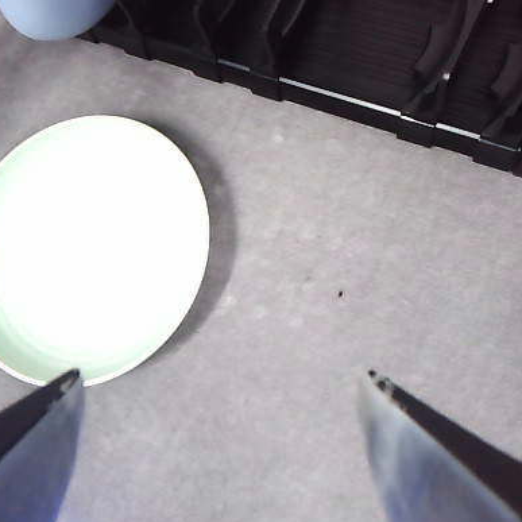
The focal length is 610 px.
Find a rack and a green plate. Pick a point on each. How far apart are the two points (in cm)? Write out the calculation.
Rack: pixel (383, 54), depth ≈ 41.8 cm
Green plate: pixel (82, 248), depth ≈ 45.7 cm
Offset across the image ≈ 25.3 cm
Depth offset = 45.7 - 41.8 = 3.9 cm
Total distance = √(offset across the image² + depth offset²) = √(25.3² + 3.9²) = 25.6 cm
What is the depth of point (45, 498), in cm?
10.7
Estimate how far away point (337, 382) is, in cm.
38.4
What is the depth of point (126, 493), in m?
0.407
